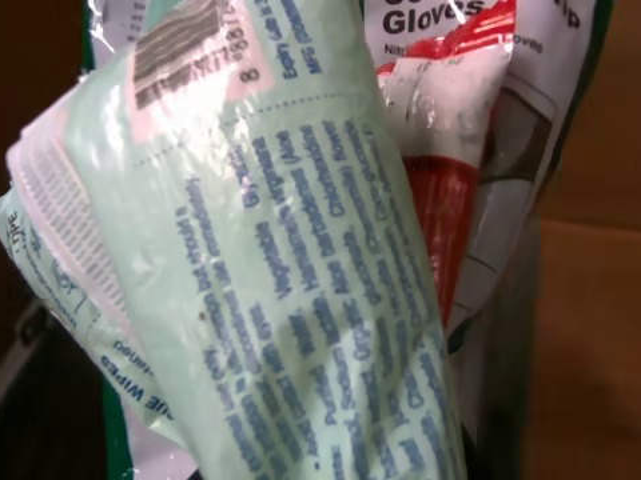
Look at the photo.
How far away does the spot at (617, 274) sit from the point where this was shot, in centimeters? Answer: ~46.9 centimeters
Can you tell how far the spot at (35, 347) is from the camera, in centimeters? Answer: ~28.2 centimeters
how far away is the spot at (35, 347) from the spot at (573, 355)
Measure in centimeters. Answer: ~47.4 centimeters
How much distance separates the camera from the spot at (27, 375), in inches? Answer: ~11.0 inches
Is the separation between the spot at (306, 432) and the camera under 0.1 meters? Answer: Yes
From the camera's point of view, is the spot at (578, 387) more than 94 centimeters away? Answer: No
